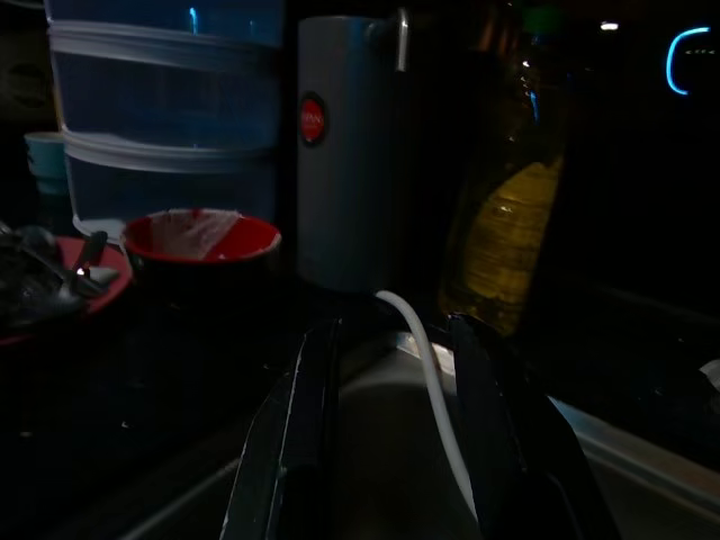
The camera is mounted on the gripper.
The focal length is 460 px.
<question>How far away does point column 618, row 439 sit from the point where this was shot? No need to be exact.</question>
<answer>Roughly 0.32 metres.</answer>
<question>How far away does point column 343, row 109 sit from the point where this was shot? No need to be exact.</question>
<answer>Roughly 0.39 metres.</answer>
<question>How far away does point column 196, row 261 sit from the point where this was shot? No need to be exact.</question>
<answer>Roughly 0.33 metres.</answer>
